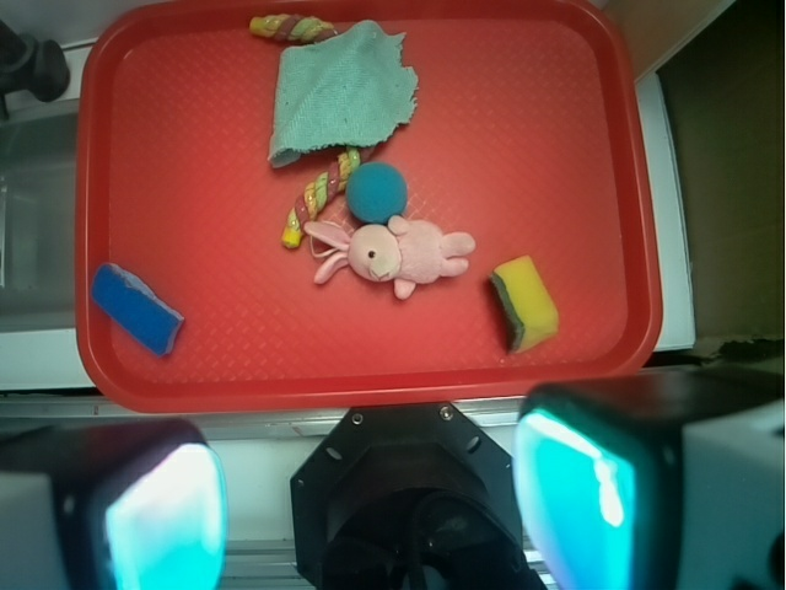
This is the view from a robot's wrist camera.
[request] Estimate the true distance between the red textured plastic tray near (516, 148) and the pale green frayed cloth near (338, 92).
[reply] approx. 13.7 centimeters
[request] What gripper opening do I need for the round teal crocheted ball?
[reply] approx. 4.2 centimeters
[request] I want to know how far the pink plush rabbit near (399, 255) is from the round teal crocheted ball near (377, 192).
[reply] approx. 4.6 centimeters
